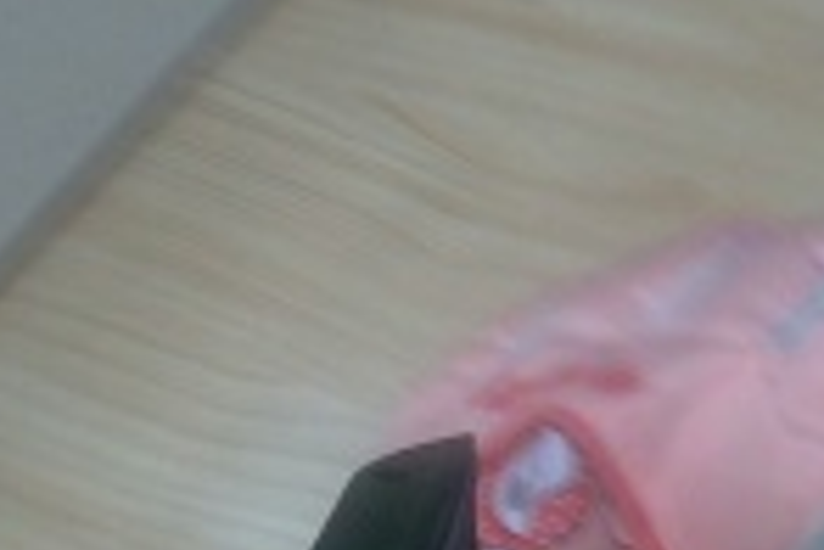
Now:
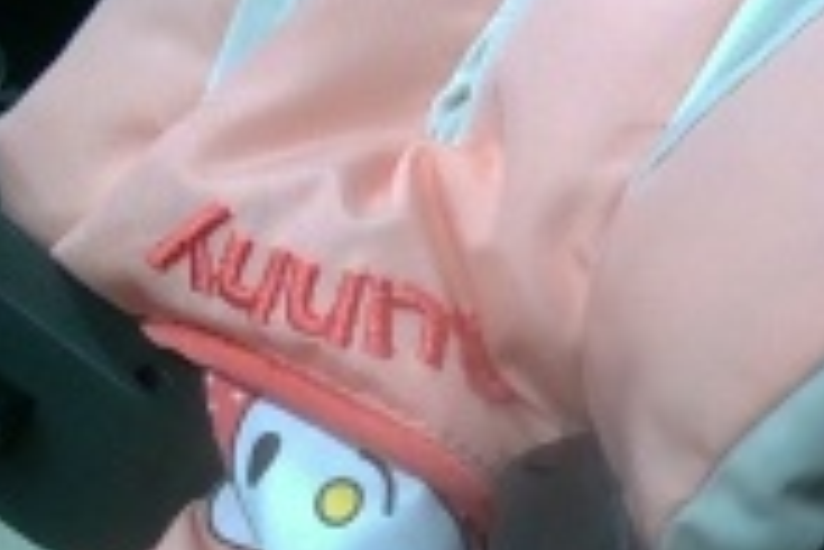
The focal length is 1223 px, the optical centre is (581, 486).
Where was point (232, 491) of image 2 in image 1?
moved
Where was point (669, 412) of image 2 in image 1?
moved
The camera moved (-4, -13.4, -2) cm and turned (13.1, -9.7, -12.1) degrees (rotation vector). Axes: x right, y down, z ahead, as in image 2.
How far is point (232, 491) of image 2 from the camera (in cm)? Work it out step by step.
In image 1: it moved, so can't triangulate
Depth ~ 9.8 cm
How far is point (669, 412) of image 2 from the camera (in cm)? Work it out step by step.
In image 1: it moved, so can't triangulate
Depth ~ 8.7 cm
